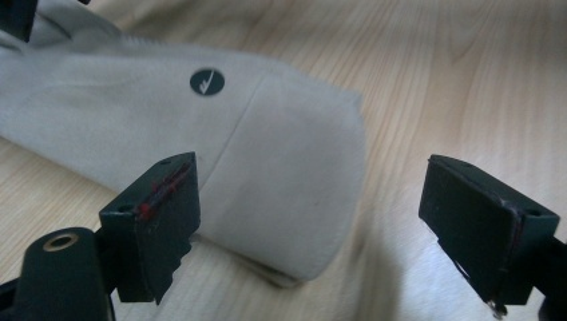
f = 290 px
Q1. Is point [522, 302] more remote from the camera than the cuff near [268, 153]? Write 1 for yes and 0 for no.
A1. 0

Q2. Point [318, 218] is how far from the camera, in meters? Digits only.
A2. 0.126

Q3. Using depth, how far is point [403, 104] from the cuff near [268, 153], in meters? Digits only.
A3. 0.078

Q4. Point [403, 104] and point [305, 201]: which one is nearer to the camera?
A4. point [305, 201]

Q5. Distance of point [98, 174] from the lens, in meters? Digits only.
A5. 0.136

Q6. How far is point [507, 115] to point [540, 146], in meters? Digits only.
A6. 0.021

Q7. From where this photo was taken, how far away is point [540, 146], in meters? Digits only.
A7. 0.137

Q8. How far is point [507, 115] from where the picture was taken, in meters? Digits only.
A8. 0.148

